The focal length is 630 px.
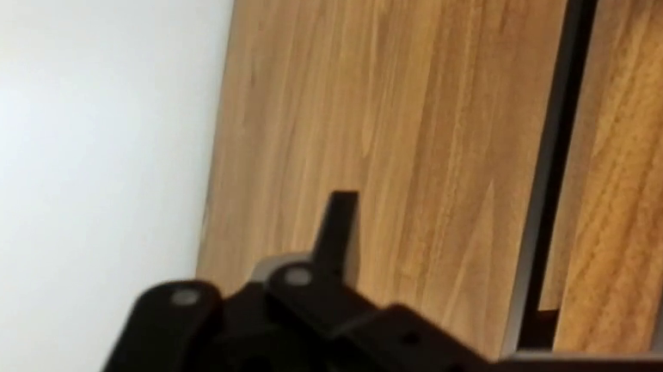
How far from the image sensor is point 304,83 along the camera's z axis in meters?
0.562

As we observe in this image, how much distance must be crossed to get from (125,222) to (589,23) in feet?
2.067

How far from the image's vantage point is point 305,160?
1.820ft

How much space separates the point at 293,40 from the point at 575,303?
379 mm

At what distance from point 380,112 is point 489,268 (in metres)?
0.152

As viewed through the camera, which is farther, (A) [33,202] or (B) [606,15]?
(A) [33,202]

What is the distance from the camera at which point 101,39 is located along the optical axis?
70.5 cm

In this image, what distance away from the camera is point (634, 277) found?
26.5 centimetres

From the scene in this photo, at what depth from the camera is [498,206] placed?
342 millimetres

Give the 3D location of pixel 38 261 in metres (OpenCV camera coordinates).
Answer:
(-0.321, 0.082, 0.752)

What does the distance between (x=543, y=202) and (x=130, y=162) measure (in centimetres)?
57.5

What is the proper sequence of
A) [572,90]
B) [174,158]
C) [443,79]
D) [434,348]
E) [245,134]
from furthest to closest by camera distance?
[174,158] → [245,134] → [443,79] → [572,90] → [434,348]

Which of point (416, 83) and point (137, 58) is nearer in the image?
point (416, 83)

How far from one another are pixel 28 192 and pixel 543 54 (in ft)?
1.982

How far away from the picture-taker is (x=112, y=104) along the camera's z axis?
729 mm

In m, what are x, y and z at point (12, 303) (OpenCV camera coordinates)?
(-0.348, 0.128, 0.756)

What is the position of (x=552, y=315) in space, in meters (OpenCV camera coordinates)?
(0.105, 0.062, 0.295)

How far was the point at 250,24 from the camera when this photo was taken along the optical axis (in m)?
0.683

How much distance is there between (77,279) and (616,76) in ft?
2.198

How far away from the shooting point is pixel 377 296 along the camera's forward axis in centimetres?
44.9

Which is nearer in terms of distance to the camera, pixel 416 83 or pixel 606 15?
pixel 606 15

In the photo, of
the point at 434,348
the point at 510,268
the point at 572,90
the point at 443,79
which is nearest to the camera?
the point at 434,348

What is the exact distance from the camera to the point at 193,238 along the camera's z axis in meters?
0.809
